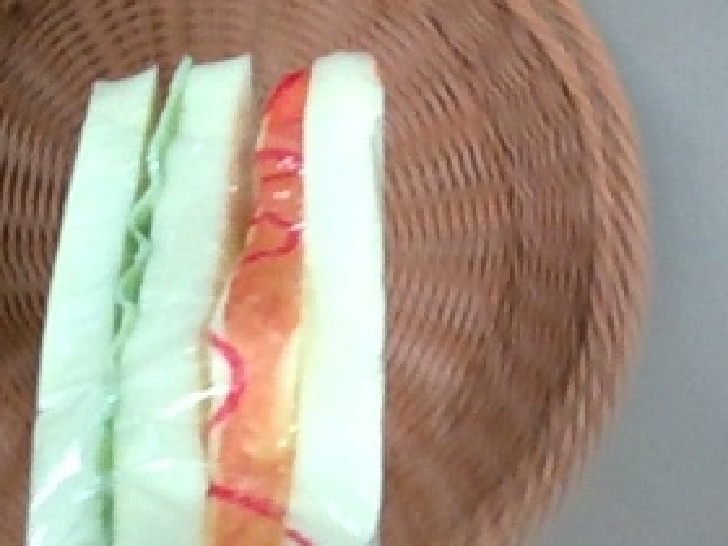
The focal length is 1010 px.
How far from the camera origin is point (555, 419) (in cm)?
34.5

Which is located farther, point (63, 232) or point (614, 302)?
point (614, 302)

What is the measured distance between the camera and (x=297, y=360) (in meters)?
0.12

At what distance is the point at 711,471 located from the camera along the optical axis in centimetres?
39.9

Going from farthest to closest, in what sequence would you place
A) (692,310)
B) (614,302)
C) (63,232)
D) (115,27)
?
(692,310) > (115,27) > (614,302) > (63,232)

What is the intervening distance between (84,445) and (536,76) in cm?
23.5

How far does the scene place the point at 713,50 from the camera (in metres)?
0.36

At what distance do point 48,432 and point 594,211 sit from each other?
235 mm

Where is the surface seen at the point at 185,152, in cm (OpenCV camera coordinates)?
(-2.4, -1.7, 13.7)

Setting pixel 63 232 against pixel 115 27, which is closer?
pixel 63 232

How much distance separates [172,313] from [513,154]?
0.25 meters

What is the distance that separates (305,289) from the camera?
12.8cm

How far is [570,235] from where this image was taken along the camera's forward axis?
0.34 meters

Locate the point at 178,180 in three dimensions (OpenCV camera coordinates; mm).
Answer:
(-25, -12, 134)

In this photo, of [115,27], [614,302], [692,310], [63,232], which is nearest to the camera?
[63,232]

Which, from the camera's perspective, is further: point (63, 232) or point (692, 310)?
point (692, 310)

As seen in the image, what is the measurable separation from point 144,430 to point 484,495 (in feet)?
0.84

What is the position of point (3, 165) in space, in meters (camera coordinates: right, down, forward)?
(-0.133, -0.040, 0.368)

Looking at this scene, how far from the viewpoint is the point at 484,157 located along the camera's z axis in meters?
0.36

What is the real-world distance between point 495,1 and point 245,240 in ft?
0.67

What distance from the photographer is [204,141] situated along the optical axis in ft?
0.45

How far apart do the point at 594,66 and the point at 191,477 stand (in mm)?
228

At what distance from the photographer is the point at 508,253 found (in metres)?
0.37
